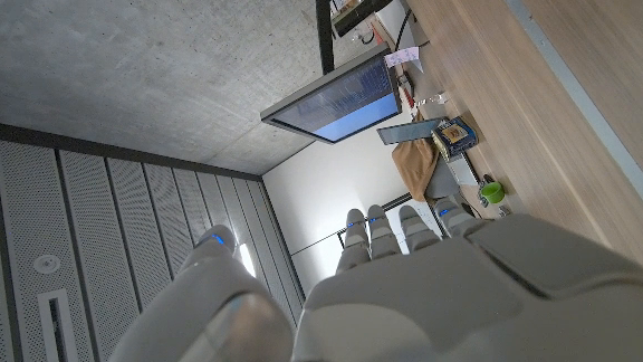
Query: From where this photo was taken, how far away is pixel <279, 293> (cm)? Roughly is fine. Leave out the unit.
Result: 217
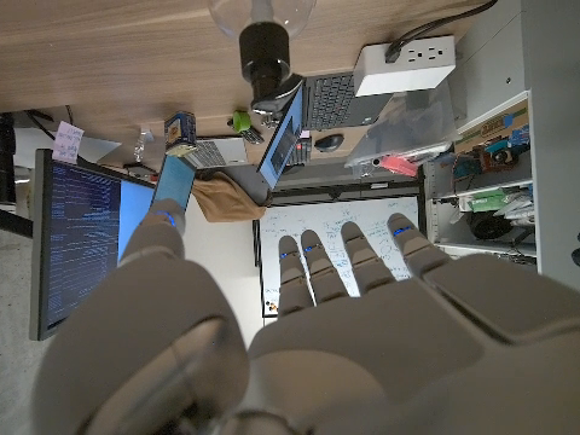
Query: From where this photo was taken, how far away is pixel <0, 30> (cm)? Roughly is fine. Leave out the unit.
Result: 33
